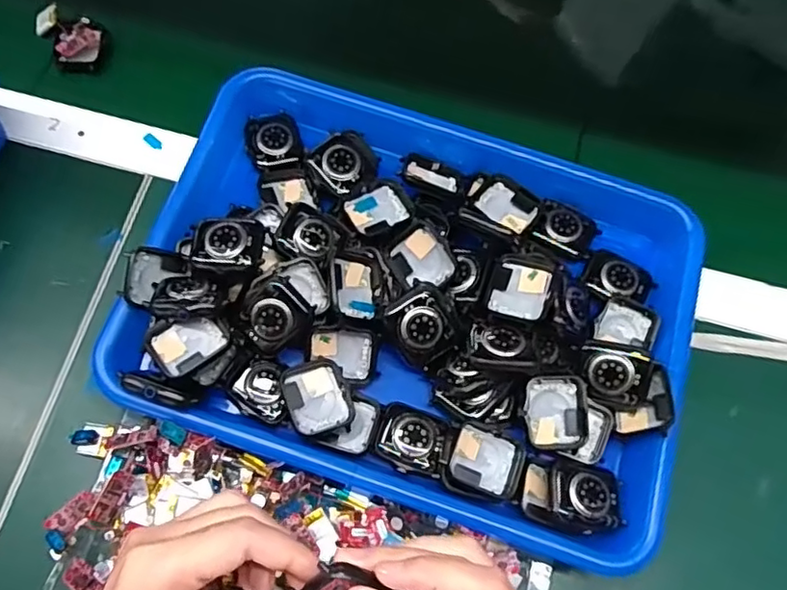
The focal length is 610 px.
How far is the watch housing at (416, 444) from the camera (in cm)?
34.7
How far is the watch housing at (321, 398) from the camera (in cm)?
35.1
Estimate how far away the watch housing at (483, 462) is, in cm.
33.9
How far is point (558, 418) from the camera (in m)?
0.34
